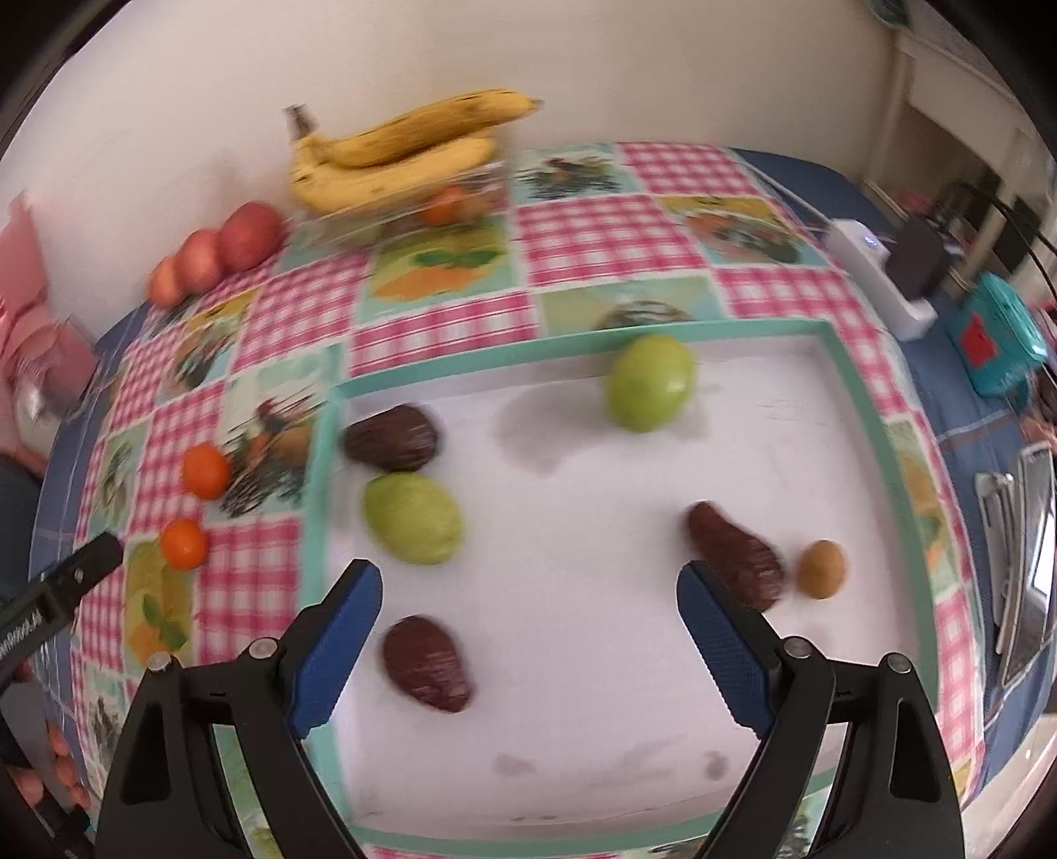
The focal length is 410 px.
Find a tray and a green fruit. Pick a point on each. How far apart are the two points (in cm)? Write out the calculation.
Tray: pixel (600, 738), depth ≈ 14.2 cm
Green fruit: pixel (413, 517), depth ≈ 15.9 cm
Offset across the image ≈ 12.4 cm
Depth offset = 15.9 - 14.2 = 1.7 cm
Straight-line distance = sqrt(offset across the image^2 + depth offset^2) = sqrt(12.4^2 + 1.7^2) = 12.5 cm
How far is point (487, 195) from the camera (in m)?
0.275
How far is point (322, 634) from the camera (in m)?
0.074
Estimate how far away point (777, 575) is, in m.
0.136
